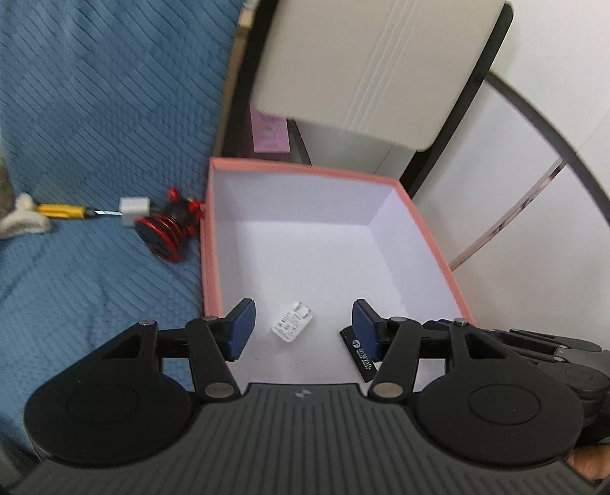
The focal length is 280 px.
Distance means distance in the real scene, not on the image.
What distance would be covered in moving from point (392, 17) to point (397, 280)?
0.40 m

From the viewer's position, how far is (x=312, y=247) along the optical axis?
1.528 feet

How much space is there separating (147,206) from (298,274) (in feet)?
0.80

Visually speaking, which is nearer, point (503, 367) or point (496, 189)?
point (503, 367)

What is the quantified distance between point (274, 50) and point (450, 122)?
0.29 meters

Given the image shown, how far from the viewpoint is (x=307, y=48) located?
277mm

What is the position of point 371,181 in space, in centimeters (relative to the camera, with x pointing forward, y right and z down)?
(44.6, 10.4, -9.7)

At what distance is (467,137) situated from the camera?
1.450 feet

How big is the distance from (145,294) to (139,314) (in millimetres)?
29

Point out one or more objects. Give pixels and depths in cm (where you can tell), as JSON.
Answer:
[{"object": "red-and-black toy", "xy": [168, 232], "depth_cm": 33.0}, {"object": "black card", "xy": [362, 354]}, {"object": "white cushioned chair", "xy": [378, 65], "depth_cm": 30.8}, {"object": "yellow screwdriver", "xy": [63, 210], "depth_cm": 32.3}, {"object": "white charger", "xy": [291, 322], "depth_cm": 31.2}, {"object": "blue quilted bedspread", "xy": [95, 114], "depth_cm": 26.2}]

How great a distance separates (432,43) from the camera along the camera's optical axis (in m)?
0.29

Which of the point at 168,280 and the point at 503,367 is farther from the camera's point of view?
the point at 168,280

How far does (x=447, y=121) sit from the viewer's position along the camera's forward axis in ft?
1.29

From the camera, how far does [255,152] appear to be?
102.8 cm

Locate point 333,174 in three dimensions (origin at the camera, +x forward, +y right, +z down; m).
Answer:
(0.419, 0.040, -0.100)

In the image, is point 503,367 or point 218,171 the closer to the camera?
point 503,367

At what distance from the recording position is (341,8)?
24.2 cm

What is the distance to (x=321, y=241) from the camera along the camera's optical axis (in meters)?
0.48
